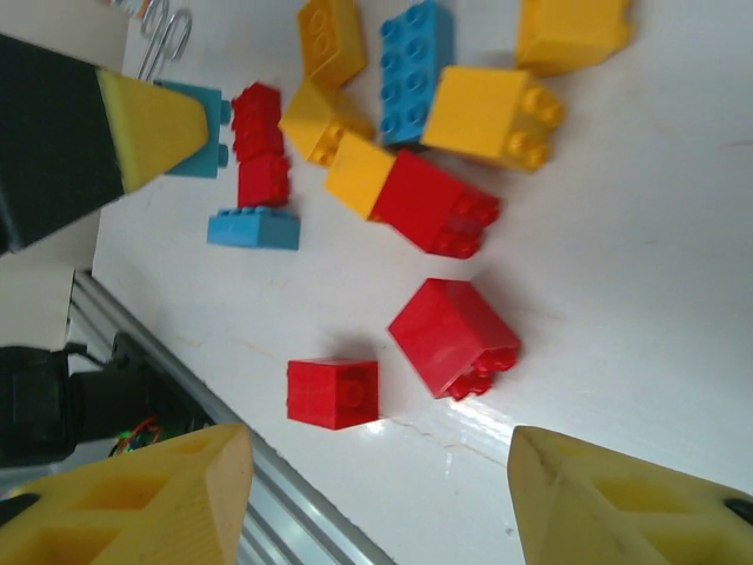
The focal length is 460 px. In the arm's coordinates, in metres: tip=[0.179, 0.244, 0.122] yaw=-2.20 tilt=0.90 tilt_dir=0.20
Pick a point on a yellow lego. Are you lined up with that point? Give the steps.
Yellow lego: pixel (495, 117)
Where the gripper would land, going straight down: (578, 391)
Gap right in the image ≈ -0.015 m
Gap up in the image ≈ 0.102 m
Image right, in the arm's axes = (cos(yaw), sin(yaw)) = (cos(-2.20), sin(-2.20)) = (-0.589, -0.808)
Image up, in the arm's axes = (-sin(yaw), cos(yaw)) = (0.808, -0.589)
Move = gap right · image right + gap up · image up = -0.015 · (-0.589, -0.808) + 0.102 · (0.808, -0.589) = (0.091, -0.048) m
New position = tip + move = (0.179, 0.244) + (0.091, -0.048) = (0.270, 0.196) m
Distance to move = √(0.091² + (-0.048)²) = 0.103 m
Lined up (within 0.02 m)? 0.103 ≥ 0.02, so no
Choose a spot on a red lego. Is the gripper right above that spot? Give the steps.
Red lego: pixel (448, 332)
Where the gripper would land, going straight down: (578, 391)
Gap right in the image ≈ -0.037 m
Gap up in the image ≈ 0.022 m
Image right, in the arm's axes = (cos(yaw), sin(yaw)) = (cos(-2.20), sin(-2.20)) = (-0.589, -0.808)
Image up, in the arm's axes = (-sin(yaw), cos(yaw)) = (0.808, -0.589)
Move = gap right · image right + gap up · image up = -0.037 · (-0.589, -0.808) + 0.022 · (0.808, -0.589) = (0.040, 0.017) m
New position = tip + move = (0.179, 0.244) + (0.040, 0.017) = (0.219, 0.261) m
Distance to move = √(0.040² + 0.017²) = 0.043 m
Lined up (within 0.02 m)? 0.043 ≥ 0.02, so no
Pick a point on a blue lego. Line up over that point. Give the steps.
Blue lego: pixel (254, 228)
Where the gripper would land, going straight down: (578, 391)
Gap right in the image ≈ -0.175 m
Gap up in the image ≈ 0.081 m
Image right, in the arm's axes = (cos(yaw), sin(yaw)) = (cos(-2.20), sin(-2.20)) = (-0.589, -0.808)
Image up, in the arm's axes = (-sin(yaw), cos(yaw)) = (0.808, -0.589)
Move = gap right · image right + gap up · image up = -0.175 · (-0.589, -0.808) + 0.081 · (0.808, -0.589) = (0.169, 0.094) m
New position = tip + move = (0.179, 0.244) + (0.169, 0.094) = (0.348, 0.338) m
Distance to move = √(0.169² + 0.094²) = 0.193 m
Lined up already (within 0.02 m)? 0.193 ≥ 0.02, so no
